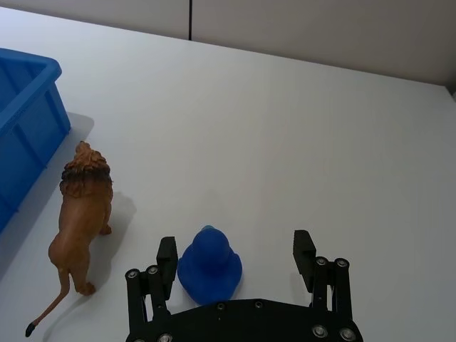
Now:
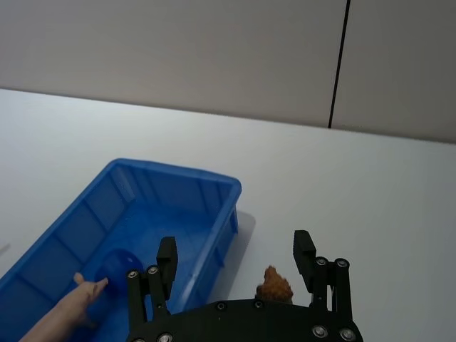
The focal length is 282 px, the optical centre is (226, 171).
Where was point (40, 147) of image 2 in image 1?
out of view
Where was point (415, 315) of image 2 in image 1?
[246, 191]
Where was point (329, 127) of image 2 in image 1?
[189, 39]
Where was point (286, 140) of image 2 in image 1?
[141, 47]
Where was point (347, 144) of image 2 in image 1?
[204, 53]
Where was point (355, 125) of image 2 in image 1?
[213, 36]
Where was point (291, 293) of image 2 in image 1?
[105, 165]
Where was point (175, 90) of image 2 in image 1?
out of view
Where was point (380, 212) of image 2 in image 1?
[227, 111]
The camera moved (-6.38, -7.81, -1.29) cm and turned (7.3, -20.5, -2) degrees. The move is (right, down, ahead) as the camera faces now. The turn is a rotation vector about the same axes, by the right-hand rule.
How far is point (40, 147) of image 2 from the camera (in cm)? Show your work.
Match in image 1: out of view, so can't triangulate
Depth by eye: about 53.6 cm
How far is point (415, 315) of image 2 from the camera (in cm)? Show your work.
Match in image 1: (246, 191)
Lens distortion: small
With the camera's turn undone = (246, 191) rotated by (-7.3, 20.5, 2) degrees = (355, 235)
Shift in y = 235 - 315 = -80 px
Pixels from centre = 235 - 171 = 64 px
Depth = (focal length * move down - pixels from centre * move ahead) / shift = (282 * (-7.81) - 64 * (-1.29)) / (-80) = (-2202.42 - (-82.56)) / (-80) = -2119.86 / (-80) = 26.5 cm
